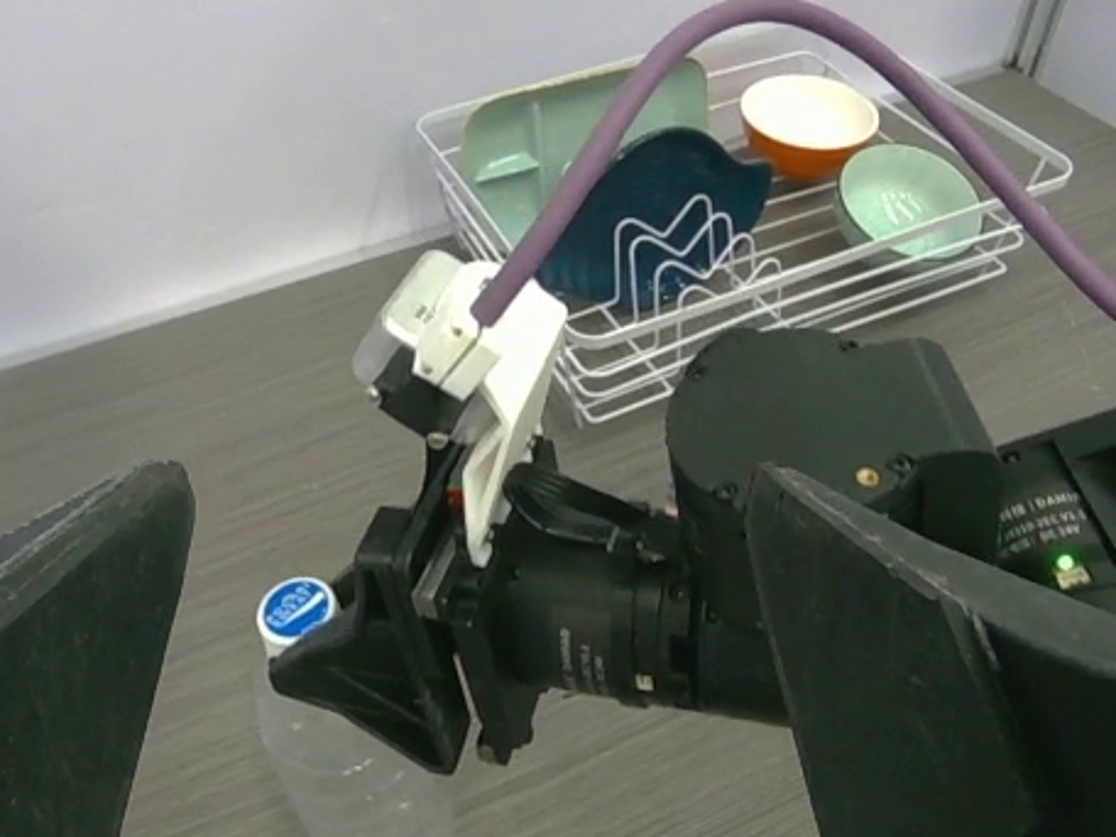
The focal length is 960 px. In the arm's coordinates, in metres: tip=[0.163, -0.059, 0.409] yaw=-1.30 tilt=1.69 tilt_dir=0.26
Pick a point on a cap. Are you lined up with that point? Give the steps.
Cap: at (299, 603)
Going straight down, the gripper lands: below the picture
Error right in the picture ≈ -0.080 m
Error up in the picture ≈ 0.103 m
Picture right, in the arm's axes = (cos(yaw), sin(yaw)) = (cos(-1.30), sin(-1.30)) = (0.267, -0.964)
Picture up, in the arm's axes = (-sin(yaw), cos(yaw)) = (0.964, 0.267)
Move = error right · picture right + error up · picture up = -0.080 · (0.267, -0.964) + 0.103 · (0.964, 0.267) = (0.078, 0.105) m
Goal = tip + move = (0.163, -0.059) + (0.078, 0.105) = (0.241, 0.046) m
Length of the move = √(0.078² + 0.105²) = 0.131 m
Lined up (within 0.02 m)? 0.131 ≥ 0.02, so no
